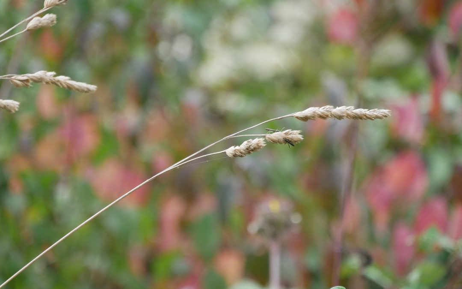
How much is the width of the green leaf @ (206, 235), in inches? Roughly 0.8 in.
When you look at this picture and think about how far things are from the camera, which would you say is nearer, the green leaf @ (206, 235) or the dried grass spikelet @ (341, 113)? That's the dried grass spikelet.
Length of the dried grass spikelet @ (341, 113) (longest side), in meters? Looks like 0.039 m.
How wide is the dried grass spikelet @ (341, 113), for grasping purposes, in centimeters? Just about 0.5 cm.
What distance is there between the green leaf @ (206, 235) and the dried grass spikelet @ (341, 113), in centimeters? Somewhere around 24.4 cm.
